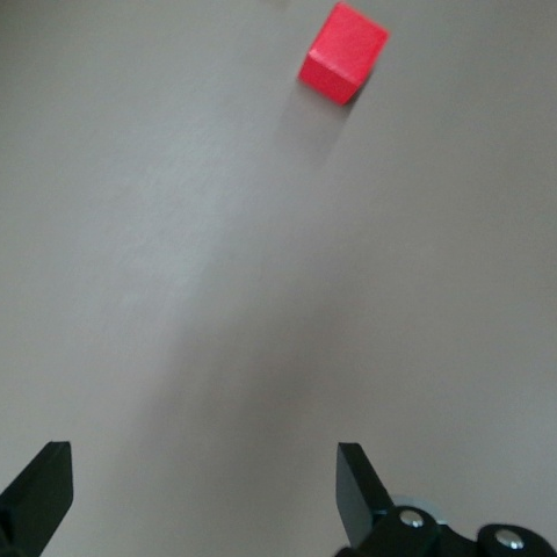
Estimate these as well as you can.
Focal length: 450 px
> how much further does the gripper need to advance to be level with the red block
20.3 cm
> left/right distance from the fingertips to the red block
right by 9.8 cm
